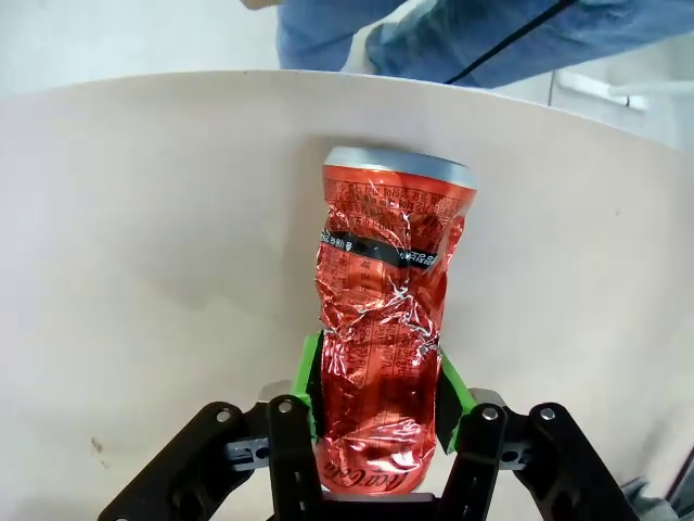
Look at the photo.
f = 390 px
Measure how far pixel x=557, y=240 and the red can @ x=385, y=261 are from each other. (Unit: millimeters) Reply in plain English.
In the real scene, pixel x=557, y=240 and the red can @ x=385, y=261 are separated by 109 mm, point to point.
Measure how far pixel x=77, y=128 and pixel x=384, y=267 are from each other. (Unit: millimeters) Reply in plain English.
In the real scene, pixel x=77, y=128 and pixel x=384, y=267 are separated by 134 mm, point to point.
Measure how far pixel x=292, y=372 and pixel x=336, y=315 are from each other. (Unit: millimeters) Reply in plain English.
In the real scene, pixel x=292, y=372 and pixel x=336, y=315 are separated by 57 mm, point to point.
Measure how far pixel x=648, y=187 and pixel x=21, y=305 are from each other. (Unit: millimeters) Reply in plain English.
In the real scene, pixel x=648, y=187 and pixel x=21, y=305 are separated by 341 mm, point to point.
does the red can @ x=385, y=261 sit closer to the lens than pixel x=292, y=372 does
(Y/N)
Y.
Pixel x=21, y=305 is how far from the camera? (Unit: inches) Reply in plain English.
Pixel x=21, y=305 has a depth from the camera of 5.5 in.
